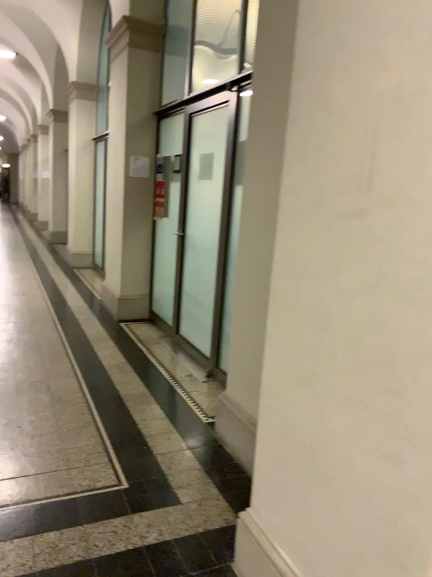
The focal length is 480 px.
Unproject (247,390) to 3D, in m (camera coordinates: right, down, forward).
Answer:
(0.18, 0.59, 2.62)

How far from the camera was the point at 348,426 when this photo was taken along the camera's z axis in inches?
49.8

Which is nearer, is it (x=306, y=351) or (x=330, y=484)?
(x=330, y=484)

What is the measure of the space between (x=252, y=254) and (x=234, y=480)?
3.75 feet

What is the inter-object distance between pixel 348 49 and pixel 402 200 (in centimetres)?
47

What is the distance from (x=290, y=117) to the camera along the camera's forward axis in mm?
1536

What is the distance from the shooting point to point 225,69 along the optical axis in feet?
13.1

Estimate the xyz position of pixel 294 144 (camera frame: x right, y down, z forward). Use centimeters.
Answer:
(25, -44, 151)

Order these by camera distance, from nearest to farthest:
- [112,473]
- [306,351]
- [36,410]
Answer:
[306,351], [112,473], [36,410]

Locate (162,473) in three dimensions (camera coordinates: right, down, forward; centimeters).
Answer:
(-26, 95, 237)

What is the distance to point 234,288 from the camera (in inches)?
135

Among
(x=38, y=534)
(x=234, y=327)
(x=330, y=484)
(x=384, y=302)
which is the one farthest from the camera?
(x=234, y=327)

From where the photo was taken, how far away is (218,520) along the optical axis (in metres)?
2.04

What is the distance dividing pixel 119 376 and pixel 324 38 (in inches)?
109

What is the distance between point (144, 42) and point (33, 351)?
3259 millimetres

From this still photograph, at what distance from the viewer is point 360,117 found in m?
1.22

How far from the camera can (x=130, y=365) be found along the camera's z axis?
3.78 meters

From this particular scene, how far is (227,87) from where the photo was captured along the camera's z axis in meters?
3.28

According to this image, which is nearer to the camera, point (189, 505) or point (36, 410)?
point (189, 505)

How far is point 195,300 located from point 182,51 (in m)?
2.38

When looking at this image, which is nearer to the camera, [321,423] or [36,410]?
[321,423]

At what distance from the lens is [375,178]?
3.82 ft

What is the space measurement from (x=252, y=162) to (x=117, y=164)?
2.82m
